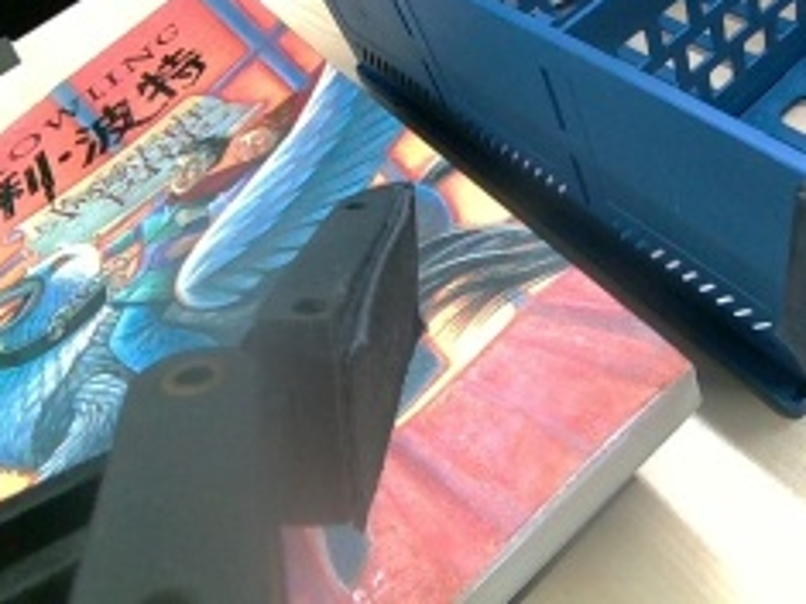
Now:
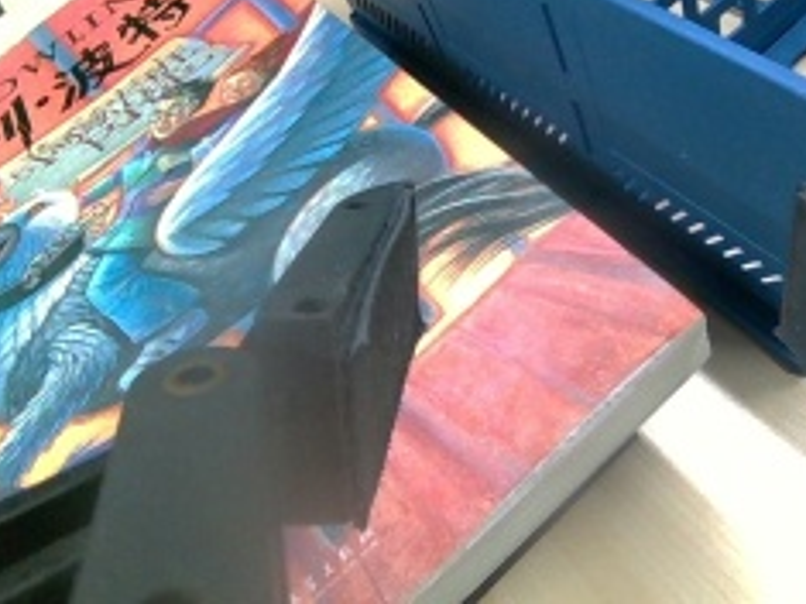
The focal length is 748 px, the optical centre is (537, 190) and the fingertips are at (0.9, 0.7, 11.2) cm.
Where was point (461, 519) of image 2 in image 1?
[467, 562]
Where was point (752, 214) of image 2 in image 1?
[742, 266]
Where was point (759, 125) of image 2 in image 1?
[744, 185]
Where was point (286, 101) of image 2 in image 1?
[298, 158]
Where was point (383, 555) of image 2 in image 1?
[394, 598]
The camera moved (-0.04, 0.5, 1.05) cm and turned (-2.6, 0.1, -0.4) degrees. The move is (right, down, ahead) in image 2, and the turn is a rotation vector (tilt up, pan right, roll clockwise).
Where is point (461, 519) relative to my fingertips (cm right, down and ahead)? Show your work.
Same point in image 1: (467, 562)
Lens distortion: small
Corrected for the turn = (467, 562) rotated by (2.6, -0.1, 0.4) degrees = (465, 520)
Disparity in x = 465 − 461 = 4 px, too small to triangulate
Depth ≈ 12.5 cm
Right of the camera = (x − centre x) × depth / focal length = (461 − 537) × 12.5 / 748 = -1.3 cm
Down from the camera = (y − centre y) × depth / focal length = (519 − 190) × 12.5 / 748 = 5.5 cm
From the fingertips = (right, down, depth) − fingertips = (-1.3, 5.5, 12.5) − (0.9, 0.7, 11.2) = (-2.2, 4.8, 1.3) cm
Would the fingertips close on that exact spot? no
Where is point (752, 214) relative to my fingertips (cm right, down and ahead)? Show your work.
Same point in image 1: (742, 266)
Lens distortion: small
Corrected for the turn = (742, 266) rotated by (2.6, -0.1, 0.4) degrees = (739, 233)
Disparity in y = 233 − 214 = 19 px
Pixels from centre = 233 − 190 = 43 px
Depth = (focal length × move down − pixels from centre × move ahead) / disparity = (748 × 0.5 − 43 × 1.05) / 19 = (374 − 45.15) / 19 = 328.85 / 19 = 17.3 cm
Right of the camera = (x − centre x) × depth / focal length = (752 − 537) × 17.3 / 748 = 5.0 cm
Down from the camera = (y − centre y) × depth / focal length = (214 − 190) × 17.3 / 748 = 0.6 cm
From the fingertips = (right, down, depth) − fingertips = (5.0, 0.6, 17.3) − (0.9, 0.7, 11.2) = (4.1, -0.1, 6.1) cm
Would the fingertips close on that exact spot? no
